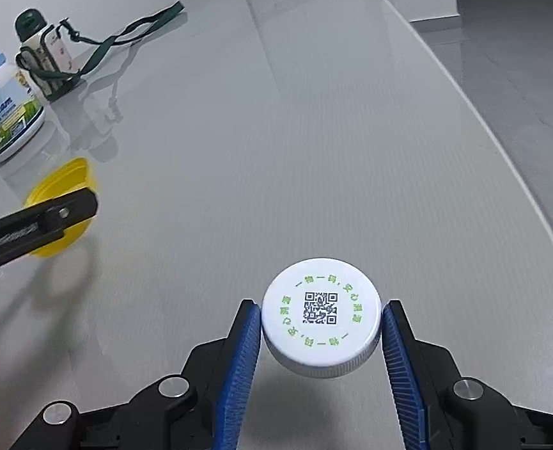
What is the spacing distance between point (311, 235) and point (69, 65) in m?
0.718

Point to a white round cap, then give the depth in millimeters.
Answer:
(321, 325), 114 millimeters

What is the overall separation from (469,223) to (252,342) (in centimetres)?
14.7

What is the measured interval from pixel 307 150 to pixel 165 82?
0.302 m

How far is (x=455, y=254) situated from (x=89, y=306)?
0.787 ft

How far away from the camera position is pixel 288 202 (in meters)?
0.255

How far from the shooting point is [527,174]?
1.106 meters

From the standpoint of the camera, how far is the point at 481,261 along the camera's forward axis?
0.180 metres

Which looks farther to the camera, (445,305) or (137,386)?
(137,386)

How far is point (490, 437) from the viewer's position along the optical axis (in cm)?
5.8

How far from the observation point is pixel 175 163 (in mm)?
338

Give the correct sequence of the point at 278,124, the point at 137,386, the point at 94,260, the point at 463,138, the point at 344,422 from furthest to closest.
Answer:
the point at 278,124, the point at 94,260, the point at 463,138, the point at 137,386, the point at 344,422

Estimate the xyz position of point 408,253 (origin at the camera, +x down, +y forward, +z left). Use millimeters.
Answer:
(15, 199, -70)

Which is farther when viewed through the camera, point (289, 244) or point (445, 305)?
point (289, 244)

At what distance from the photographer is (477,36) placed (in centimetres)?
179.4

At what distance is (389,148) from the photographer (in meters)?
0.259

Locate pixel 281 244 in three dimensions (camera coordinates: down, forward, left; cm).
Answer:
(1.1, 23.3, -0.3)

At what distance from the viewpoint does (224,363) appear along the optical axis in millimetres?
92
